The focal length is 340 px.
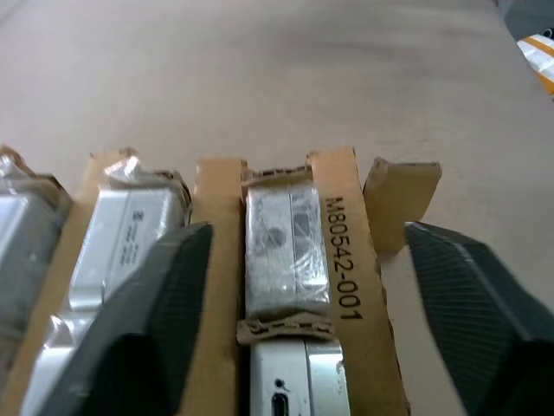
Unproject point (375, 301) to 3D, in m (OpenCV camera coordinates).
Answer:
(0.028, 0.026, 0.097)

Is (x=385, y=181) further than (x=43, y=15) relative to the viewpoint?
No

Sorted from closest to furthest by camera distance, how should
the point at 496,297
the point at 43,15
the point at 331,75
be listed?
the point at 496,297, the point at 331,75, the point at 43,15

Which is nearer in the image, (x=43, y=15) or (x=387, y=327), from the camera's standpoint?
(x=387, y=327)

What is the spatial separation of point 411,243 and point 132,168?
0.09 meters

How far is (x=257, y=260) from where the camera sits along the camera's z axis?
9.9 cm

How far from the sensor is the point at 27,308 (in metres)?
0.10

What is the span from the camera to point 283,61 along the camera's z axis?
0.23 meters

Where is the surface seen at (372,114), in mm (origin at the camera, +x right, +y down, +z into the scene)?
(55, -55, 193)

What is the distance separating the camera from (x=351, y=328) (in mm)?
95

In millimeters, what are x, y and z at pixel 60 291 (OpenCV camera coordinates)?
(-68, 25, 106)

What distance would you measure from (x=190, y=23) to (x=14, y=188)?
0.641 ft

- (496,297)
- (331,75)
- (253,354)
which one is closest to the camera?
(496,297)

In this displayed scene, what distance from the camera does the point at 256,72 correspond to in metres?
0.22

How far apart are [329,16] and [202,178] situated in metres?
0.20

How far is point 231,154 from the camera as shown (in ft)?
0.57

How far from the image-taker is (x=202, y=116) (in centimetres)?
19.5

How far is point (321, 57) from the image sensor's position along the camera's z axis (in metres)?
0.23

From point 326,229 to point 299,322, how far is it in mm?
36

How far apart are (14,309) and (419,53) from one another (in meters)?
0.26

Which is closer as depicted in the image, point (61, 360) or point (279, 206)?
point (61, 360)

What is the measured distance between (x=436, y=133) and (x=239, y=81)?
0.12 metres

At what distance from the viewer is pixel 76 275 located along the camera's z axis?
0.10 metres
